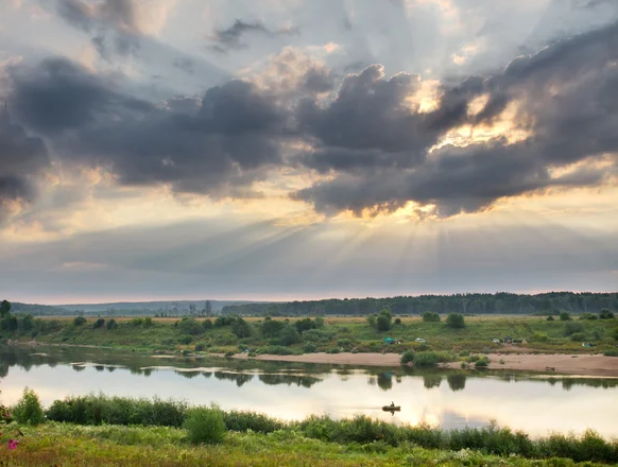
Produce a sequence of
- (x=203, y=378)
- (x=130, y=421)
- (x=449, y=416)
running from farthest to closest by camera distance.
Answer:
1. (x=203, y=378)
2. (x=449, y=416)
3. (x=130, y=421)

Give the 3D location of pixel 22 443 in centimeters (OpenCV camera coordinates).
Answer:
(-958, 704, 1682)

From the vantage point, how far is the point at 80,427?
2254cm

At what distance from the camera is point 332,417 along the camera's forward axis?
109 ft

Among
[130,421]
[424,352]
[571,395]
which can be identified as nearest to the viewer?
[130,421]

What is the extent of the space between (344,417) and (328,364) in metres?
43.7

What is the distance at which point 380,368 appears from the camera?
67.5 meters

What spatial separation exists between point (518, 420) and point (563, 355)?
46.0m

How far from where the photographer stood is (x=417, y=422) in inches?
1239

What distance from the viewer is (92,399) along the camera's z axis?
28492mm

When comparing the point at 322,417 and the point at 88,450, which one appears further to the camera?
the point at 322,417

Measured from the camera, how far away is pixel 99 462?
1314 centimetres

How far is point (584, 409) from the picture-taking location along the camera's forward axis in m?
37.4

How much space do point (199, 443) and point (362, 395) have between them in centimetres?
2781

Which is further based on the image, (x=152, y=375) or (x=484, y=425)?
(x=152, y=375)

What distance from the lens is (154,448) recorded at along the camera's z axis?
17.9 m

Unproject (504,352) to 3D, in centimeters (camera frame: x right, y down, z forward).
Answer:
(2976, 1821, 7586)

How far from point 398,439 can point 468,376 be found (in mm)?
38250

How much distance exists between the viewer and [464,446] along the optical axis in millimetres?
22041

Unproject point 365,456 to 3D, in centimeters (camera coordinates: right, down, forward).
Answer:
(208, 821, 1834)

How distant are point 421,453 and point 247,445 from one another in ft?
21.9

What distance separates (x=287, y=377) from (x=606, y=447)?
4173 centimetres

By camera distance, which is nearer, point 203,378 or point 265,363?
point 203,378
